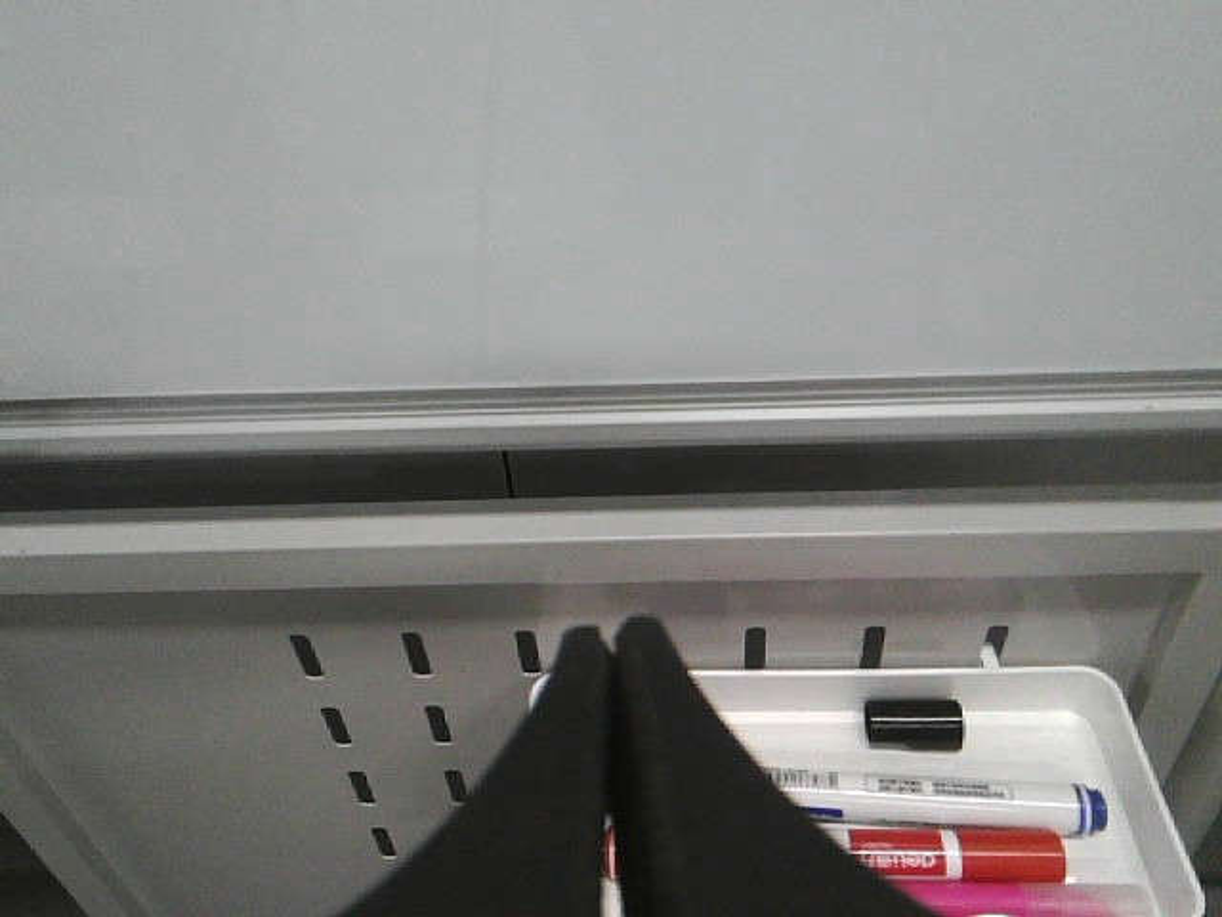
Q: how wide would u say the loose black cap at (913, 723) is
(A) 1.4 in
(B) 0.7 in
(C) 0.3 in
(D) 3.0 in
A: (B) 0.7 in
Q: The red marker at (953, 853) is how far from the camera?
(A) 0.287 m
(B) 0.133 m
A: (A) 0.287 m
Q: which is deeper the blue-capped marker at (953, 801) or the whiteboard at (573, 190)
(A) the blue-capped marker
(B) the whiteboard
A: (A) the blue-capped marker
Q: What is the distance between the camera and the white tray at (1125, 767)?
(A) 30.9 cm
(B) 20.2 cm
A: (A) 30.9 cm
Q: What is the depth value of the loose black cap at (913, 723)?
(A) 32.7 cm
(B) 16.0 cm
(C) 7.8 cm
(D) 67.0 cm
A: (A) 32.7 cm
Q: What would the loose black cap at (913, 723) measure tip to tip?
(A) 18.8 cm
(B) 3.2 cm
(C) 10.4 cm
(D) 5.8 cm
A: (B) 3.2 cm
